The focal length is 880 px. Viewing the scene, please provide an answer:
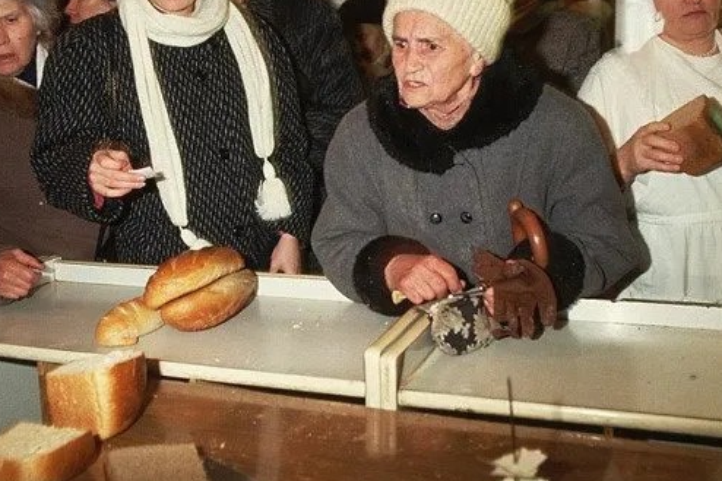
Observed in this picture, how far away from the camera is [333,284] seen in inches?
81.9

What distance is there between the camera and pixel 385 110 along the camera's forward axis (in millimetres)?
2025

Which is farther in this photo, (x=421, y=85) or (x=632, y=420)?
(x=421, y=85)

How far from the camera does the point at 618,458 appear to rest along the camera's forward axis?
135cm

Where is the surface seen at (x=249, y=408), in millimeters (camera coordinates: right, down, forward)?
(-200, 300, 1567)

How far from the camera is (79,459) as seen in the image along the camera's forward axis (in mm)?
1377

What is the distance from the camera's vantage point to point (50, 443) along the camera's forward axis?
1366 mm

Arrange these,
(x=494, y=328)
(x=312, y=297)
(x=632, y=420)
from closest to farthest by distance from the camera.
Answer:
(x=632, y=420)
(x=494, y=328)
(x=312, y=297)

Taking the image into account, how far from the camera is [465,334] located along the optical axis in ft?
5.78

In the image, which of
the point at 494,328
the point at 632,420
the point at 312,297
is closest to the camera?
the point at 632,420

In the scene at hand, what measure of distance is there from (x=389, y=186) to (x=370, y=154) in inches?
3.5

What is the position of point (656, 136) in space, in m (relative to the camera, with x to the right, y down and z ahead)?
(0.73, -0.26, 2.20)

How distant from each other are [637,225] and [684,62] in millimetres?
464

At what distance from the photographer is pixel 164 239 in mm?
2410

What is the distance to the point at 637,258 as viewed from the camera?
79.4 inches

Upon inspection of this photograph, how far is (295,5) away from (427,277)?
4.38ft

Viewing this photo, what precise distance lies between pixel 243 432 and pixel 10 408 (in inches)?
51.2

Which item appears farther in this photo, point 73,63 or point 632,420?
point 73,63

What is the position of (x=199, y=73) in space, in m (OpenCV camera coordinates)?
(-0.44, -0.45, 2.35)

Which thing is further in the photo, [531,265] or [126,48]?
[126,48]

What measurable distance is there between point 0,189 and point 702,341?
188 centimetres

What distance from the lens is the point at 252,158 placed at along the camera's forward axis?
243 centimetres

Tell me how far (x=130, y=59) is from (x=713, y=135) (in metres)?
1.48
